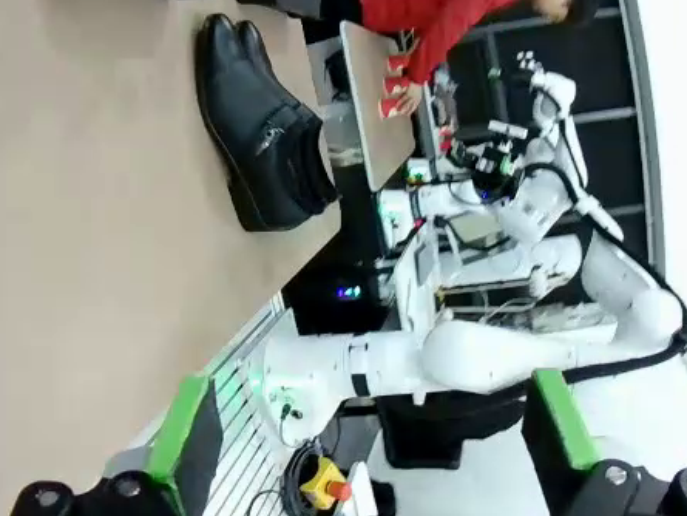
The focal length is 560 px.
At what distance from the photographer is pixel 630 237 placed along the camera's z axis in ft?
14.58

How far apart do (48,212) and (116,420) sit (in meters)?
0.17

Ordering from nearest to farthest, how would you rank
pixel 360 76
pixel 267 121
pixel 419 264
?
pixel 267 121 < pixel 360 76 < pixel 419 264

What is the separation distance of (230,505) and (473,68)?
424.7 cm

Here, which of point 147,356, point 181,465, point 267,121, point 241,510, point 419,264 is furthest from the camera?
point 419,264

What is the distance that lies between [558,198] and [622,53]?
367.1 cm

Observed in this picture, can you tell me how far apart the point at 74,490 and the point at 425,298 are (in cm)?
221.2

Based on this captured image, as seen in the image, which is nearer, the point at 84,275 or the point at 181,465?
the point at 181,465

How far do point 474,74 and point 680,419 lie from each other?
3107 mm

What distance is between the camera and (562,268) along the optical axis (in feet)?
10.09

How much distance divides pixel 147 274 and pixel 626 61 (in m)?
4.53

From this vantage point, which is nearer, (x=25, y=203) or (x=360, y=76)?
(x=25, y=203)

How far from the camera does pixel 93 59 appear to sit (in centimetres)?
43.7

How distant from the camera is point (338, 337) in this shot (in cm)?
98.6

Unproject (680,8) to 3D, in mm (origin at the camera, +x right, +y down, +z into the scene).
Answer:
(2586, -1912, 3464)

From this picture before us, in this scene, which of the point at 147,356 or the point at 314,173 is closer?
the point at 147,356

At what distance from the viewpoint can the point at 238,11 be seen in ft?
2.38

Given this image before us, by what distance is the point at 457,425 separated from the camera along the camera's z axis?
2.38 m

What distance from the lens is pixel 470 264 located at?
11.028 ft

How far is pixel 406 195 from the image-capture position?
6.777ft

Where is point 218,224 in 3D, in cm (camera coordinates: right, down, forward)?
(-14.4, -3.7, 63.2)

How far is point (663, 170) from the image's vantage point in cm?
390.9

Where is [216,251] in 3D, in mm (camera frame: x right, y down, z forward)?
(-143, -7, 621)
